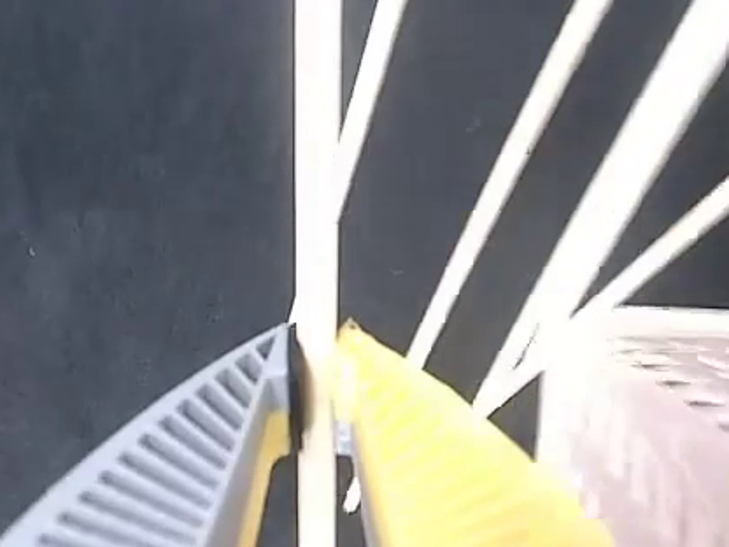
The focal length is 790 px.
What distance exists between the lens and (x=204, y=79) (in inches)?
9.51

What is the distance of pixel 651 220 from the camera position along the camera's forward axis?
25.5 centimetres

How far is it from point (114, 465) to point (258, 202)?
0.511 ft

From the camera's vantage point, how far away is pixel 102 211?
24.8 cm

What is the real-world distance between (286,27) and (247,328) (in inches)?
3.76

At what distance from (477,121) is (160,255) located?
108 mm

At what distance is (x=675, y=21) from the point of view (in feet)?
0.800

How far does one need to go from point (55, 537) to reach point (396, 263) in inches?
6.86

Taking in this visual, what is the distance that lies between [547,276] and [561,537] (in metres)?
0.171

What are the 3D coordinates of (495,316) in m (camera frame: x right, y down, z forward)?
(0.042, 0.014, 0.258)

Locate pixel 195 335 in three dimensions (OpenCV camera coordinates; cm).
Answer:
(-5.4, 2.0, 25.5)

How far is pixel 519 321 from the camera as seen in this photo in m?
0.258

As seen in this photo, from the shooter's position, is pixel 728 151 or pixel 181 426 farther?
pixel 728 151

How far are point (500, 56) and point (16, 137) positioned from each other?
152 millimetres

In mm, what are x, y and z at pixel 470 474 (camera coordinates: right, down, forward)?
(13, 25, 103)

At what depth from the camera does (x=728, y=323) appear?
25.9 cm

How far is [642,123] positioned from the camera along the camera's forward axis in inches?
9.82

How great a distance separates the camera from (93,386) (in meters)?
0.257

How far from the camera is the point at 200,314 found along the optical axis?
254 millimetres

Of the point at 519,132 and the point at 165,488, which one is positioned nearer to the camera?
the point at 165,488

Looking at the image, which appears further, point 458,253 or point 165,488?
point 458,253
